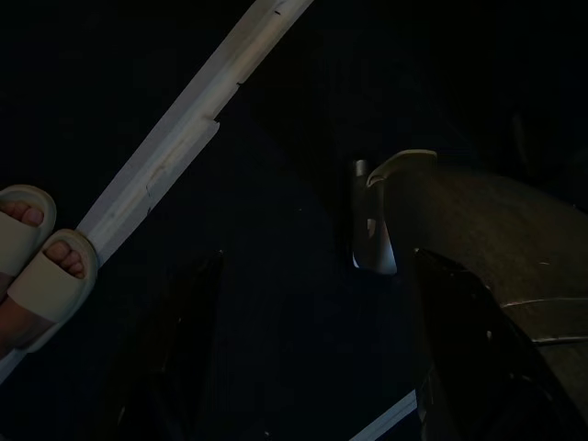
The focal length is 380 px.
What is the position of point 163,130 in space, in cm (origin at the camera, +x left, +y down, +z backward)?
(19.7, -12.9, -54.5)

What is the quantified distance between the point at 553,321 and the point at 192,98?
0.533 metres

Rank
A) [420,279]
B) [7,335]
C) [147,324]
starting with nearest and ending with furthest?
[147,324] → [420,279] → [7,335]

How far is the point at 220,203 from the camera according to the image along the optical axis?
0.578 metres

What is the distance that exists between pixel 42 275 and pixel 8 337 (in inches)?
3.95

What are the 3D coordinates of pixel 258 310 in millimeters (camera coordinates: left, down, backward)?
(66, 152, -621)

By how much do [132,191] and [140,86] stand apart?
0.497 feet

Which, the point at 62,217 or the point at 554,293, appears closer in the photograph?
the point at 554,293

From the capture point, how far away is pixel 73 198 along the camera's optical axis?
21.95 inches

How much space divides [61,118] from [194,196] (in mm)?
217

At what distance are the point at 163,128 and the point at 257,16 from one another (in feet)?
0.701

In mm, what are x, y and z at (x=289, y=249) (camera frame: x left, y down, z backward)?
(14, 49, -607)

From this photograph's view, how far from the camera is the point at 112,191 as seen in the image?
555 mm

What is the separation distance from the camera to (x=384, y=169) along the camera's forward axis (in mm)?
297

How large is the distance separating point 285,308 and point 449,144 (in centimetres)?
37.7

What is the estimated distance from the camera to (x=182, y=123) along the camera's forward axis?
0.546 m

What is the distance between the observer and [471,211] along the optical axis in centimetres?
14.7

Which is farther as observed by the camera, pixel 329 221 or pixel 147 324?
pixel 329 221

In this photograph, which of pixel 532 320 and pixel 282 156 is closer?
pixel 532 320

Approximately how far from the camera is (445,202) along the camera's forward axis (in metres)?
0.162

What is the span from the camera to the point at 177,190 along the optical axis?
566 mm

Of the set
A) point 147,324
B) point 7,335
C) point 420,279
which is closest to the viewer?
point 147,324

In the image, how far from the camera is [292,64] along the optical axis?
565 millimetres
